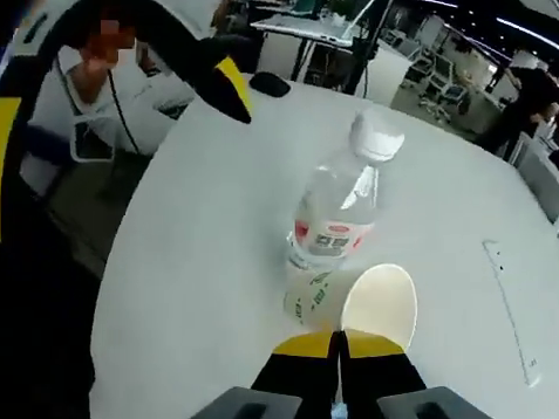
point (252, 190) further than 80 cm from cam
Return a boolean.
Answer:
False
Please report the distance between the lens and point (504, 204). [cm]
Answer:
Around 53.7 cm
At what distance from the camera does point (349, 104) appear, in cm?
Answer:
Around 63.2 cm
